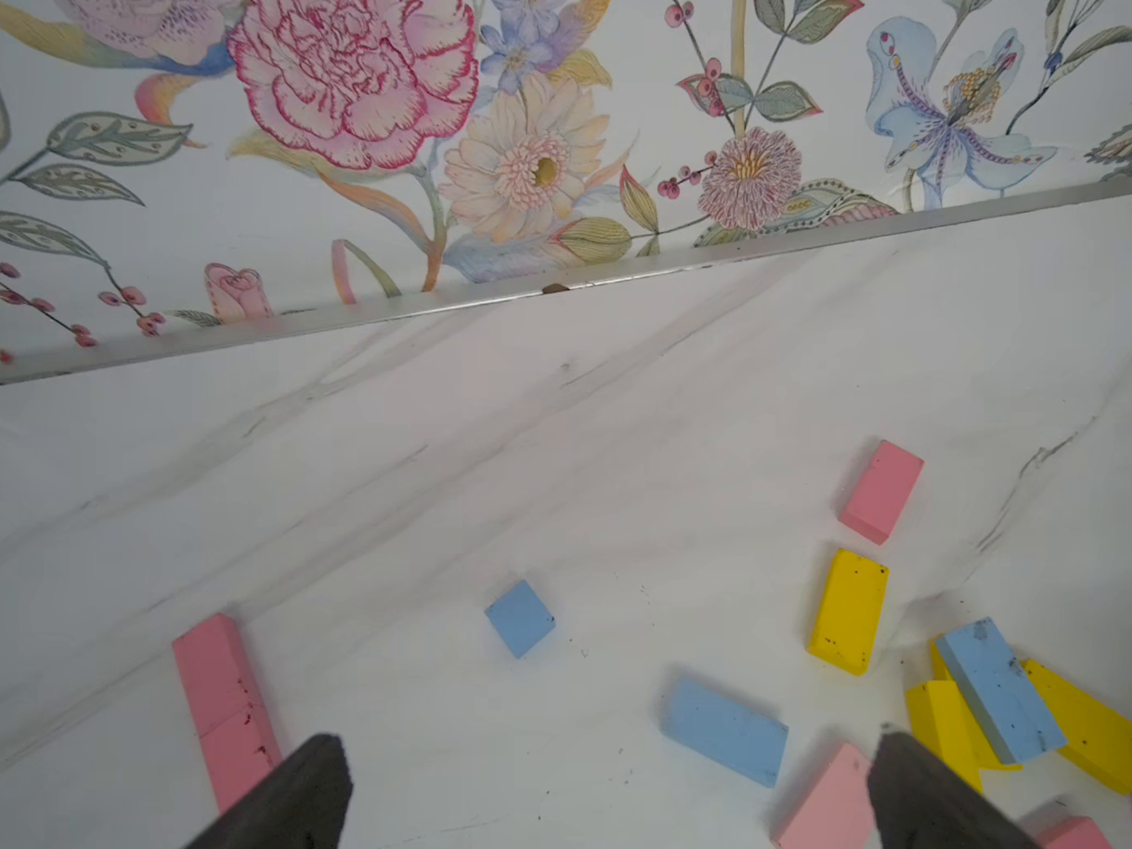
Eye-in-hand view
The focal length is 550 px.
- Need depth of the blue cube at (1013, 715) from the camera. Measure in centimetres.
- About 26.8 cm from the camera.
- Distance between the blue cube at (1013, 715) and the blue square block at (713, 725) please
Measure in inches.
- Straight line: 5.7 in.
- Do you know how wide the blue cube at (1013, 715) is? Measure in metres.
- 0.033 m or so.
